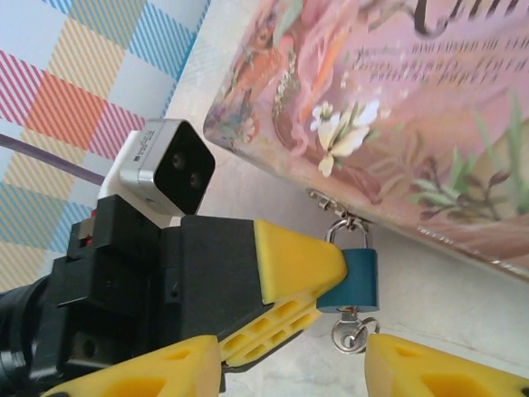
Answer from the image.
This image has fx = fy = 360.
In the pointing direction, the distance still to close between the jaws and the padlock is 43 millimeters.
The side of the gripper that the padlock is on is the right.
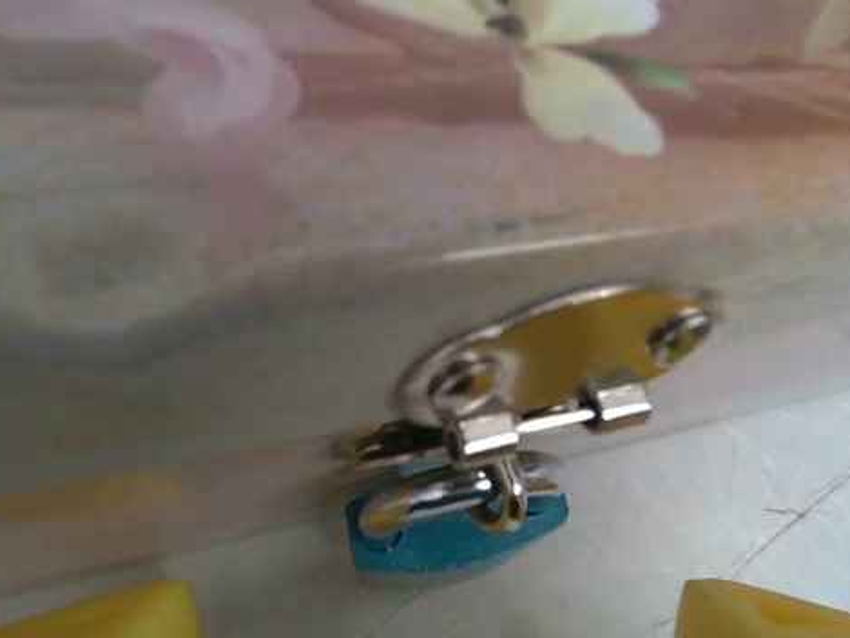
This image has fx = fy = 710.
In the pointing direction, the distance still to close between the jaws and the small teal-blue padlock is 11 millimeters.
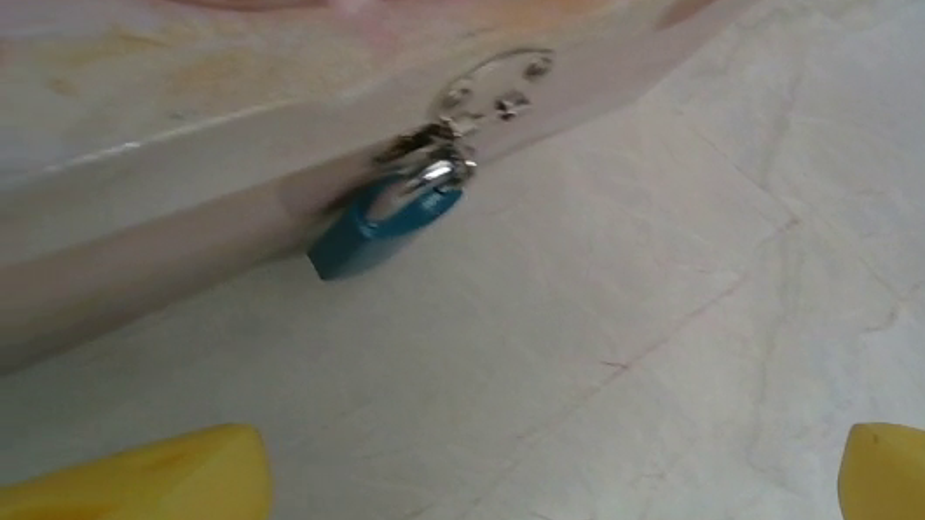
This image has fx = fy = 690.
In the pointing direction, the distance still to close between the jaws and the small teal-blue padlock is 40 millimeters.
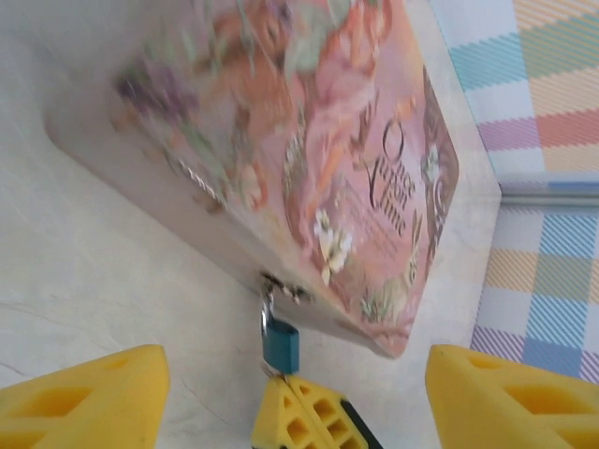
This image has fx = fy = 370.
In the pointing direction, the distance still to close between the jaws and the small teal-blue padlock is 85 millimeters.
